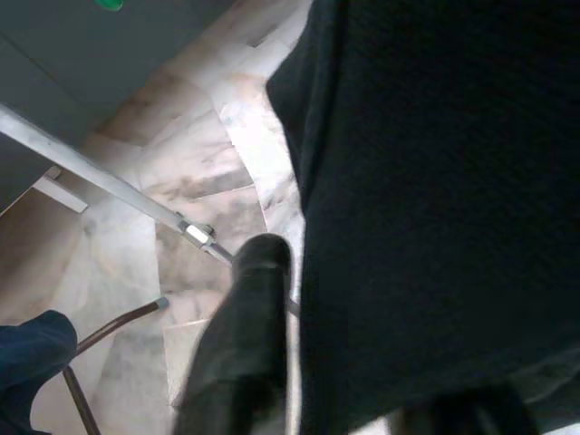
measured depth of the point at x=72, y=388 (cm): 71.2
the black cloth near x=434, y=199/the point at x=207, y=140 closer to camera: black cloth near x=434, y=199
sensor-to-point at x=140, y=287 distance (cm): 92.9
viewer distance to the point at x=217, y=164 (cm): 103.8
camera-to-point at x=448, y=228 distance (cm): 5.7
the point at x=217, y=250 camera range (cm): 59.9
the point at x=325, y=135 distance from viewpoint (cm): 7.0
